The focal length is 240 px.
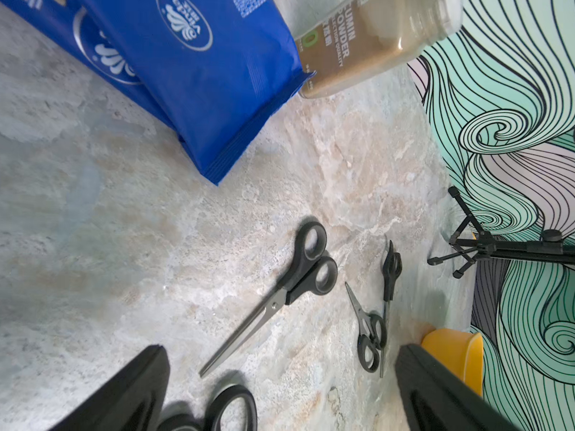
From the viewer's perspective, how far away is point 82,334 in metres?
0.11

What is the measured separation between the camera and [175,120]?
114mm

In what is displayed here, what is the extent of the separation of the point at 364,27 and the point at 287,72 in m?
0.05

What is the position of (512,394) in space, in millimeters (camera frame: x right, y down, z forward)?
(590, 440, 636)

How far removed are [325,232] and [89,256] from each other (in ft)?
0.55

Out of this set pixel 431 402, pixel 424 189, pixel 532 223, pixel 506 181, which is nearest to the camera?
pixel 431 402

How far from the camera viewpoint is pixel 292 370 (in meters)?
0.20

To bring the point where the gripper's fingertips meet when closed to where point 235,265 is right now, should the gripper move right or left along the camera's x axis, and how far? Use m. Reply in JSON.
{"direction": "left", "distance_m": 0.033}

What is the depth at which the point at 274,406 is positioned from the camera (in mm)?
186

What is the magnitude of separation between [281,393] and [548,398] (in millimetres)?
817

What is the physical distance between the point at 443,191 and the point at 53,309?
0.58 m

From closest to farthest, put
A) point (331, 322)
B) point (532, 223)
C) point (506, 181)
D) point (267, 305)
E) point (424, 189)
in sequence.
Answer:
point (267, 305), point (331, 322), point (424, 189), point (506, 181), point (532, 223)

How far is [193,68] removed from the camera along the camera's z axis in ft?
0.38

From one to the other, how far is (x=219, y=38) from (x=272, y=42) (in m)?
0.05

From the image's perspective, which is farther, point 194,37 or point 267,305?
point 267,305

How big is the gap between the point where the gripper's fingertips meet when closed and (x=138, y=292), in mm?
82

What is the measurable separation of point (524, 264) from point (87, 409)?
1.01m

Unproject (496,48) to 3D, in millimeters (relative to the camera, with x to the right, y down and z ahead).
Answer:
(295, -221, 351)

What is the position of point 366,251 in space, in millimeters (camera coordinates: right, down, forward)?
(92, 41, 286)

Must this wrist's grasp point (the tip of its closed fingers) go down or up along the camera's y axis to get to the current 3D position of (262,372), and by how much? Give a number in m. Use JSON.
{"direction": "down", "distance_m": 0.058}

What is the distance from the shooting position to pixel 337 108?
0.24 m

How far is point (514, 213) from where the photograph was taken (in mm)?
631

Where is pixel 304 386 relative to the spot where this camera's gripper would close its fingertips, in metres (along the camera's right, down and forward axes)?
(0.016, 0.089, 0.117)

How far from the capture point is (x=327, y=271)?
23.3cm

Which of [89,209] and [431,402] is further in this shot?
[89,209]

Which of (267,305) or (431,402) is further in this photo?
(267,305)

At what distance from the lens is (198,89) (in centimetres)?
11.9
